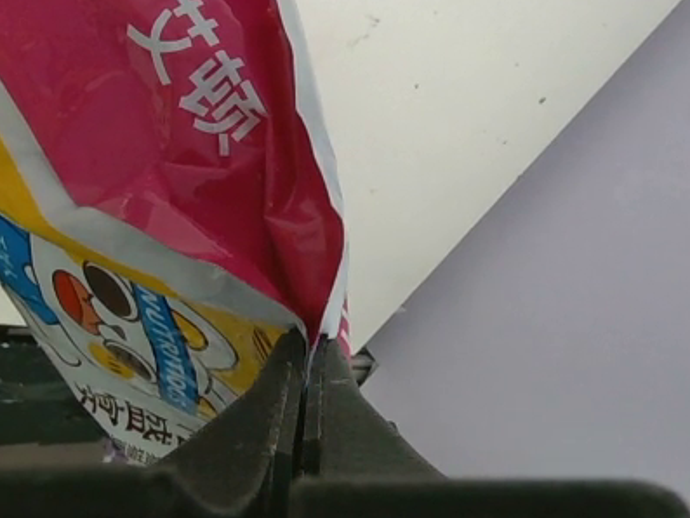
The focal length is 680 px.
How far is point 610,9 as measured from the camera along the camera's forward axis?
0.646 m

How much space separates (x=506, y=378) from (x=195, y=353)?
659mm

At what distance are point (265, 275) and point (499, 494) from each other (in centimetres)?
13.3

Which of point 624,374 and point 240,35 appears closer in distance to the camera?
point 240,35

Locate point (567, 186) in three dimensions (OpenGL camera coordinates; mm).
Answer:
(257, 83, -787)

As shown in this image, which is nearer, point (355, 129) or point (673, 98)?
point (355, 129)

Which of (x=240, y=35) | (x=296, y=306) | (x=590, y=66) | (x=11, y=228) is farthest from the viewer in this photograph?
(x=590, y=66)

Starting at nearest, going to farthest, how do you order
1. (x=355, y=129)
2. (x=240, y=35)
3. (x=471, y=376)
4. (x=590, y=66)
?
(x=240, y=35) < (x=355, y=129) < (x=590, y=66) < (x=471, y=376)

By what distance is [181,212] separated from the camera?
16.9 centimetres

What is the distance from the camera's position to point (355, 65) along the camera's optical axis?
0.508 meters

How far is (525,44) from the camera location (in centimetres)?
61.1

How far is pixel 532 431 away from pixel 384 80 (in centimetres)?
44.9

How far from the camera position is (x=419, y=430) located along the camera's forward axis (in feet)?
2.810

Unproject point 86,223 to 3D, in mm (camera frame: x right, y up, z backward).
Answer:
(-68, 9, -179)

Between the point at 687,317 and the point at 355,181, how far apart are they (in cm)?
37.6

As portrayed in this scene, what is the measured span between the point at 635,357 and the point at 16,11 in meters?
0.686

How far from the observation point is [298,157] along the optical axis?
6.60 inches

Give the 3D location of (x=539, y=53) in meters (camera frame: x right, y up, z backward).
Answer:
(0.181, 0.191, -0.632)

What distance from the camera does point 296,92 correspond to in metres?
0.174

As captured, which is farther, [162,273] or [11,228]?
[11,228]

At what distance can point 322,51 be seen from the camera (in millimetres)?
480

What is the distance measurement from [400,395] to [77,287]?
711 mm

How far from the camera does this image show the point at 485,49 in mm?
582
